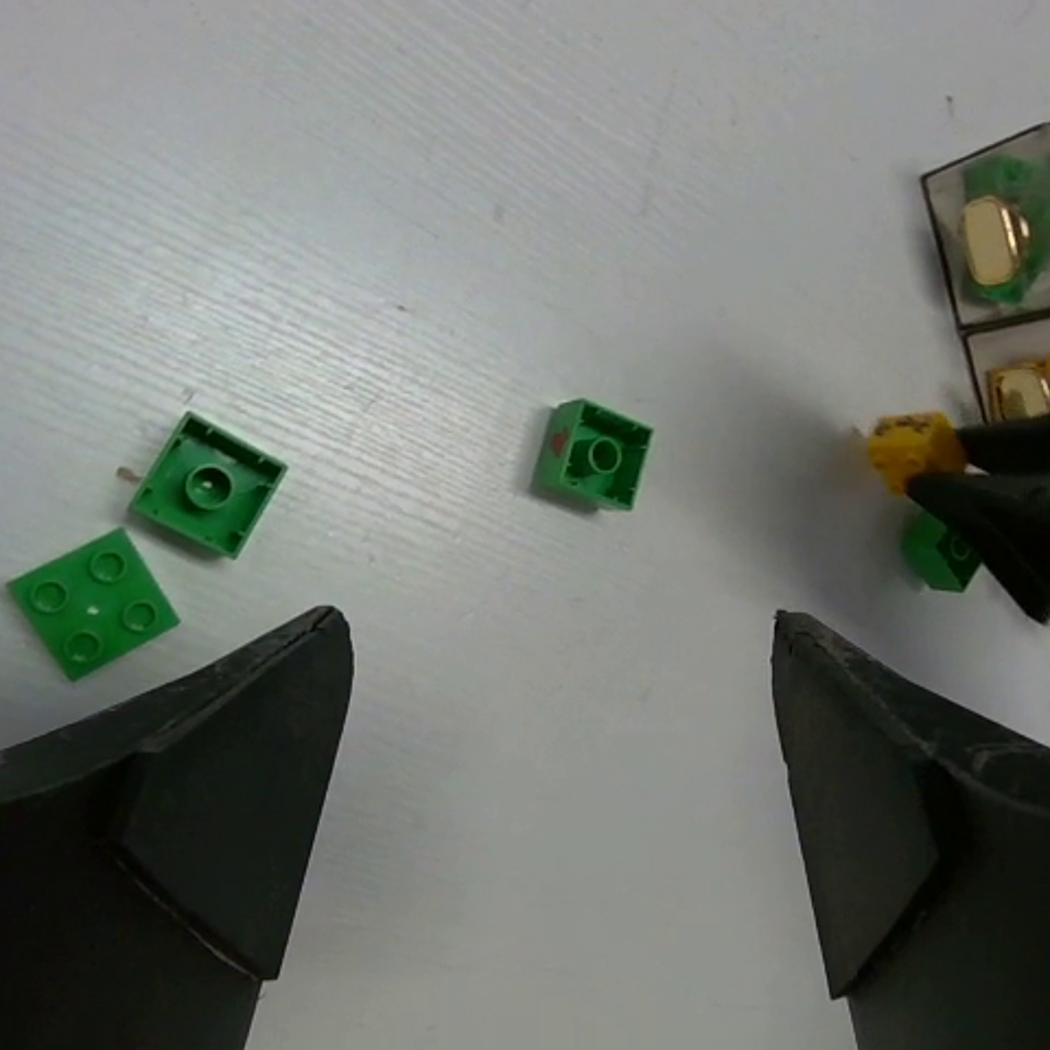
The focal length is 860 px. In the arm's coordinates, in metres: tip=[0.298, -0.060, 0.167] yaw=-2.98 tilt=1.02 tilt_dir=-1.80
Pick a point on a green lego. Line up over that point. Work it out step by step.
Green lego: pixel (92, 602)
Where the gripper would land: (329, 595)
Error right in the image ≈ -0.068 m
Error up in the image ≈ 0.000 m
Image right, in the arm's axes = (cos(yaw), sin(yaw)) = (cos(-2.98), sin(-2.98)) = (-0.987, -0.161)
Image up, in the arm's axes = (-sin(yaw), cos(yaw)) = (0.161, -0.987)
Move = error right × image right + error up × image up = -0.068 × (-0.987, -0.161) + 0.000 × (0.161, -0.987) = (0.067, 0.011) m
Target = tip + move = (0.298, -0.060) + (0.067, 0.011) = (0.365, -0.049) m
Length of the move = √(0.067² + 0.011²) = 0.068 m
Lined up to begin with (within 0.02 m)? 0.068 ≥ 0.02, so no
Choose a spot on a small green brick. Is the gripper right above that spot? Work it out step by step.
Small green brick: pixel (593, 453)
Where the gripper would land: (329, 595)
Error right in the image ≈ 0.092 m
Error up in the image ≈ 0.050 m
Image right, in the arm's axes = (cos(yaw), sin(yaw)) = (cos(-2.98), sin(-2.98)) = (-0.987, -0.161)
Image up, in the arm's axes = (-sin(yaw), cos(yaw)) = (0.161, -0.987)
Move = error right × image right + error up × image up = 0.092 × (-0.987, -0.161) + 0.050 × (0.161, -0.987) = (-0.083, -0.064) m
Target = tip + move = (0.298, -0.060) + (-0.083, -0.064) = (0.215, -0.124) m
Length of the move = √((-0.083)² + (-0.064)²) = 0.105 m
Lined up (within 0.02 m)? 0.105 ≥ 0.02, so no
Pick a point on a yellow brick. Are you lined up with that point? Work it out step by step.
Yellow brick: pixel (908, 447)
Where the gripper would land: (329, 595)
Error right in the image ≈ 0.240 m
Error up in the image ≈ 0.060 m
Image right, in the arm's axes = (cos(yaw), sin(yaw)) = (cos(-2.98), sin(-2.98)) = (-0.987, -0.161)
Image up, in the arm's axes = (-sin(yaw), cos(yaw)) = (0.161, -0.987)
Move = error right × image right + error up × image up = 0.240 × (-0.987, -0.161) + 0.060 × (0.161, -0.987) = (-0.227, -0.098) m
Target = tip + move = (0.298, -0.060) + (-0.227, -0.098) = (0.071, -0.158) m
Length of the move = √((-0.227)² + (-0.098)²) = 0.247 m
Lined up (within 0.02 m)? 0.247 ≥ 0.02, so no
